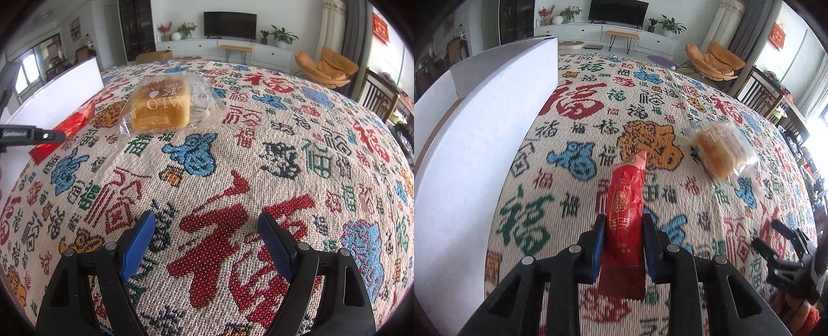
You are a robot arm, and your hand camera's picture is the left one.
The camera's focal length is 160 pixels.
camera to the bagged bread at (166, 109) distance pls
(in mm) Roughly 158 mm.
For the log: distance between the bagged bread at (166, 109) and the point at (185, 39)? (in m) About 2.923 m, straight-line.
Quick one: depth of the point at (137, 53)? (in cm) The point at (137, 53) sits about 239.7 cm away.
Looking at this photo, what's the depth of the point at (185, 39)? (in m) Looks like 2.053 m.
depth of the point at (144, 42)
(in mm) The point at (144, 42) sits about 2187 mm away.
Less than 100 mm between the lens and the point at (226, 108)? nope
